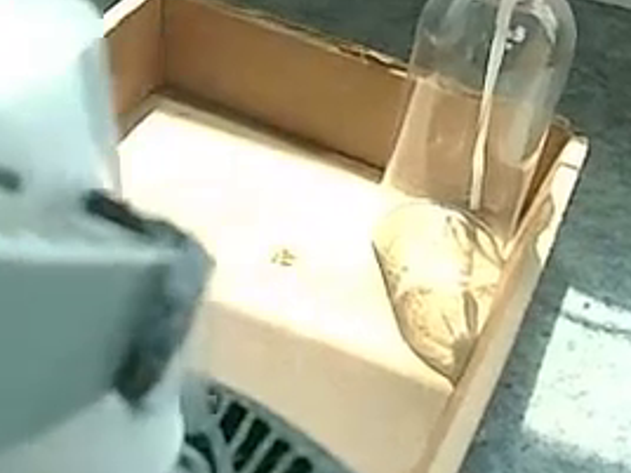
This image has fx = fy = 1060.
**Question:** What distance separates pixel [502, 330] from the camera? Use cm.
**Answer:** Close to 26.6 cm.

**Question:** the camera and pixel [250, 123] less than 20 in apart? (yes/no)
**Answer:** Yes.

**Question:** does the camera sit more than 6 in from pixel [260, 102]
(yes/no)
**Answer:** Yes.

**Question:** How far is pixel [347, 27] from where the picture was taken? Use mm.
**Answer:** Depth: 426 mm.

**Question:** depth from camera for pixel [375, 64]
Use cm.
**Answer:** Its depth is about 34.4 cm.

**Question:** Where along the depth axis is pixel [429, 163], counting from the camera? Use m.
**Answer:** Pixel [429, 163] sits about 0.310 m away.

